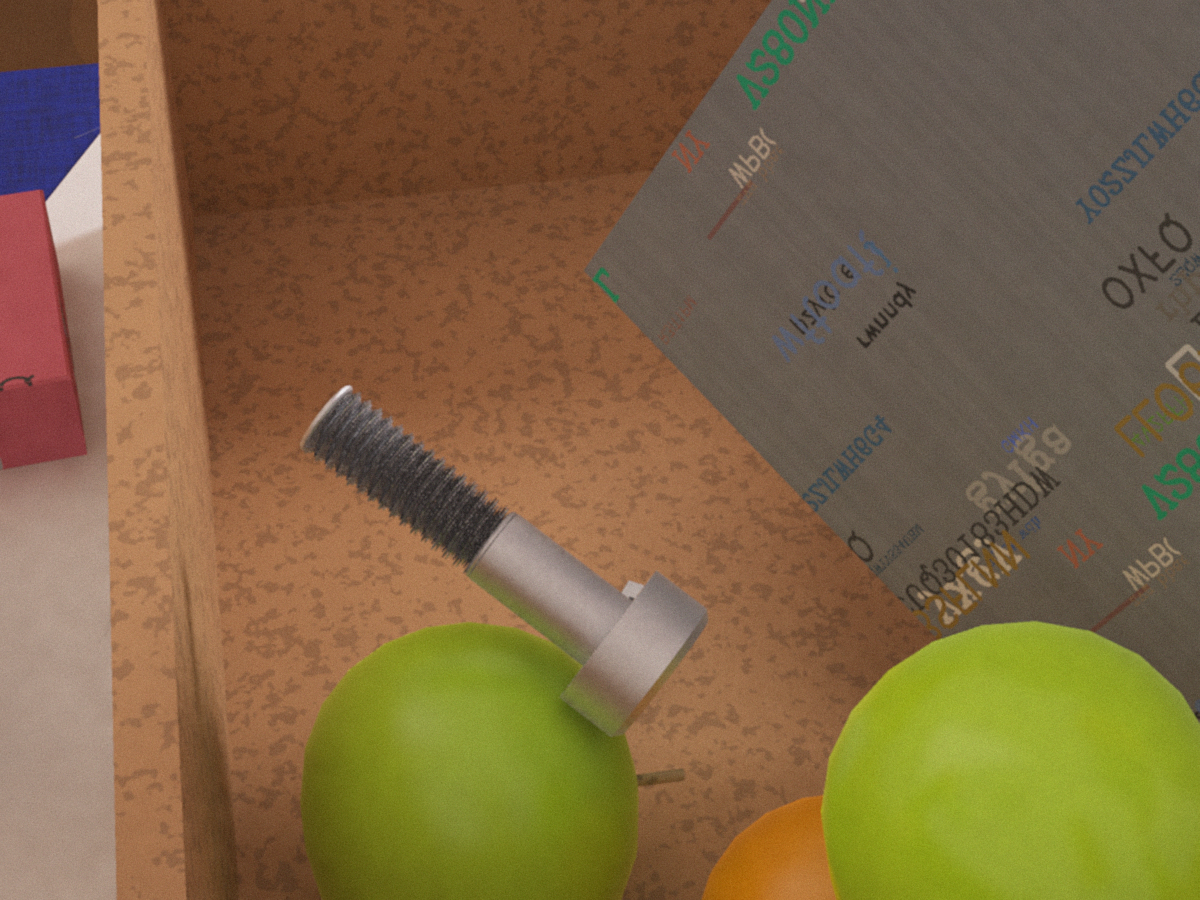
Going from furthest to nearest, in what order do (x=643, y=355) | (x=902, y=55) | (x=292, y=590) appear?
(x=643, y=355) > (x=292, y=590) > (x=902, y=55)

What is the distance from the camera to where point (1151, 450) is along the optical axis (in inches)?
16.48

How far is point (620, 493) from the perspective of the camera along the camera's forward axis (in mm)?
569

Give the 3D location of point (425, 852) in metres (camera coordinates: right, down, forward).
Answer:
(-0.032, 0.074, 0.419)

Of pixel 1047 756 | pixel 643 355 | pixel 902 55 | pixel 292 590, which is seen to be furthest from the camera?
pixel 643 355

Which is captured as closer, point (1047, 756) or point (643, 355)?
point (1047, 756)

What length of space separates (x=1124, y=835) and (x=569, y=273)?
12.49 inches

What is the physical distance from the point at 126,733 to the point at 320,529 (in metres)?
0.196

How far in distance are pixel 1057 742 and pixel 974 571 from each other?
11.1cm

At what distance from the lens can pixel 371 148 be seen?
0.642m

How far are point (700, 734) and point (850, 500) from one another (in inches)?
2.94

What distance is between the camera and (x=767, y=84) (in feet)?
1.426

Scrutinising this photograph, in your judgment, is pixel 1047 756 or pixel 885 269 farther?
pixel 885 269

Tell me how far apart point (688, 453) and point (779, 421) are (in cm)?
10.7

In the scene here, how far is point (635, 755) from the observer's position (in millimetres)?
509

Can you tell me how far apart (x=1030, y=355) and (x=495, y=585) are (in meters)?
0.109

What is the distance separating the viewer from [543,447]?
1.905 ft

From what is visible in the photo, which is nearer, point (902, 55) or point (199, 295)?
point (902, 55)

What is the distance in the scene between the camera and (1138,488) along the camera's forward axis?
16.71 inches

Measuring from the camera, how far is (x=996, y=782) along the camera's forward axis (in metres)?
0.349

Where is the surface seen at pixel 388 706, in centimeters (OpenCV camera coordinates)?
(-4.0, 4.9, 43.0)

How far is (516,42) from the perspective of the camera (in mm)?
625

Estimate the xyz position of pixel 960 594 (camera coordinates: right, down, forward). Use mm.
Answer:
(74, 30, 465)
